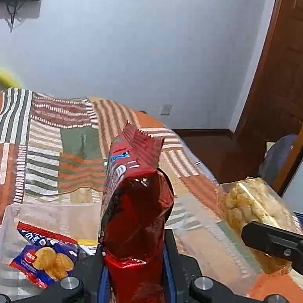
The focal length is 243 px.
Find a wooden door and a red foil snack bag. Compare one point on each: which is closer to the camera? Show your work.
Wooden door: pixel (296, 78), depth ≈ 154.7 cm
Red foil snack bag: pixel (138, 235), depth ≈ 8.9 cm
Compare the depths: 8.9 < 154.7
Closer: red foil snack bag
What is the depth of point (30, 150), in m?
0.487
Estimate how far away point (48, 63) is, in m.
1.271
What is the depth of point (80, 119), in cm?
65.8
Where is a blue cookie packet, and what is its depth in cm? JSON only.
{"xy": [42, 261], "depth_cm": 22.2}
